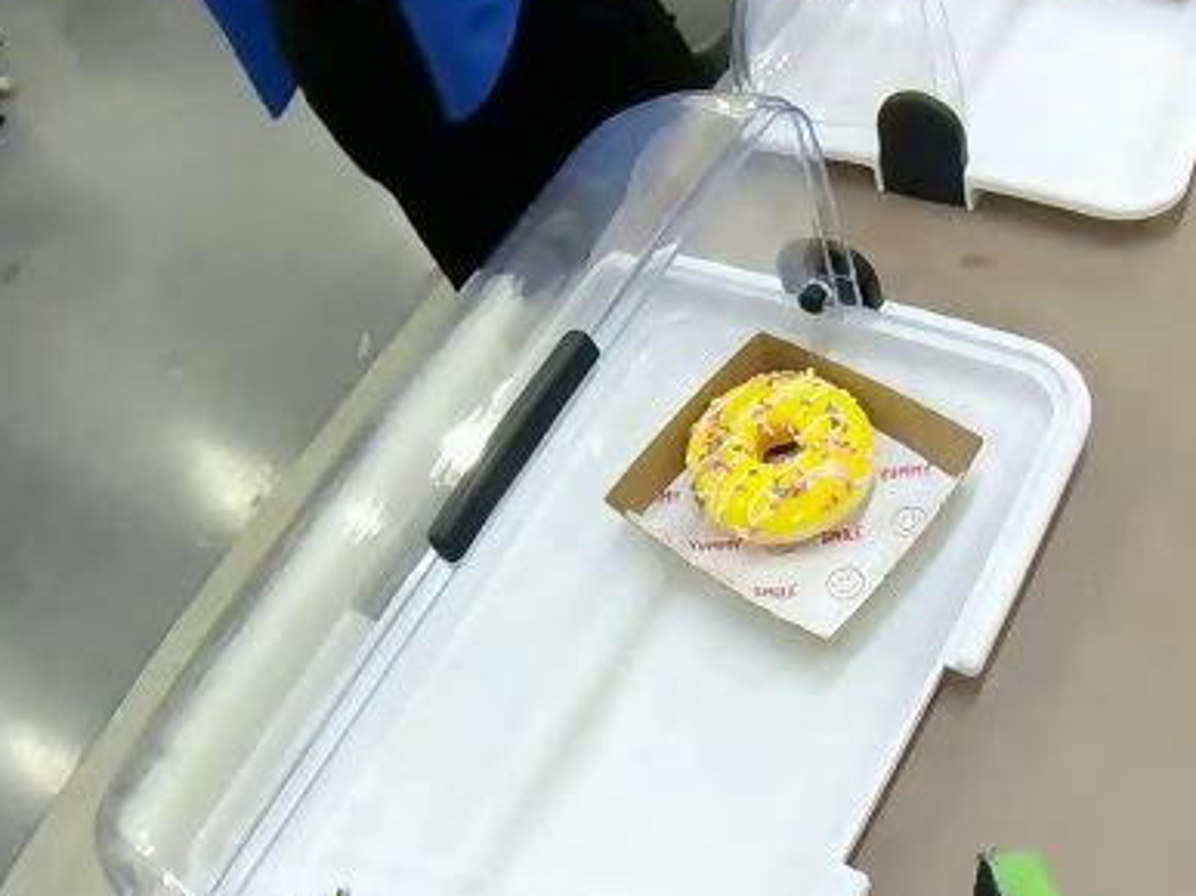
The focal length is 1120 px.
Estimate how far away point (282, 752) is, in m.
0.35
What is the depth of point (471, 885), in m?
0.50
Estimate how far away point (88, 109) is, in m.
3.14
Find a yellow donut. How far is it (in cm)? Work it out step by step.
Location: (783, 452)
Edges: (687, 457), (873, 457)
Size in the image = 873 - 687 = 186 px
True size ≈ 9.2 cm
Distance = focal length · true size / size in the image = 1120 · 9.2 / 186 = 55.4 cm
